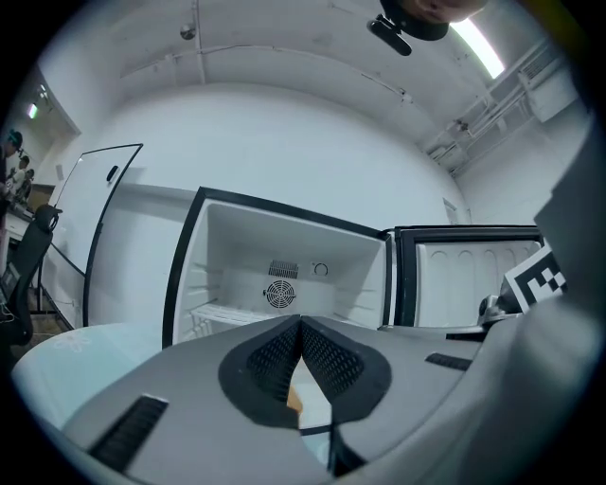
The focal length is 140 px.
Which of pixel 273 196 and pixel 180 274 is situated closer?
pixel 180 274

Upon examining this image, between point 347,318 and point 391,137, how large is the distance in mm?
2030

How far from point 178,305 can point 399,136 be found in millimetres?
2431

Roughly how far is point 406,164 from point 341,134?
32.34 inches

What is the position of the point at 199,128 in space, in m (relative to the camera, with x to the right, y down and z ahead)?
(-0.817, -0.906, 0.800)

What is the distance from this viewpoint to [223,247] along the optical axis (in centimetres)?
34.9

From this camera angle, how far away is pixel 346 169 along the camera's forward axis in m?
0.990

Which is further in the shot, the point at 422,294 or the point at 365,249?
the point at 365,249

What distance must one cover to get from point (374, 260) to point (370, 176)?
1.008m

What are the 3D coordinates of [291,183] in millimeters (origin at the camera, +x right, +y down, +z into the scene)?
(-71, -368, 842)

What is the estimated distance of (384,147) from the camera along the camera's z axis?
1.237 metres

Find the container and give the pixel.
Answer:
[294,398]

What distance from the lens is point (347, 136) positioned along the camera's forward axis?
1.119 metres

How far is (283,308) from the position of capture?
405mm

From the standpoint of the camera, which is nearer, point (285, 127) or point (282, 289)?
point (282, 289)

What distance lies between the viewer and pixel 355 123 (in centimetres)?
122.9

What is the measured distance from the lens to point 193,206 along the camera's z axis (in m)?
0.212

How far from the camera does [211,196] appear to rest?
0.731ft
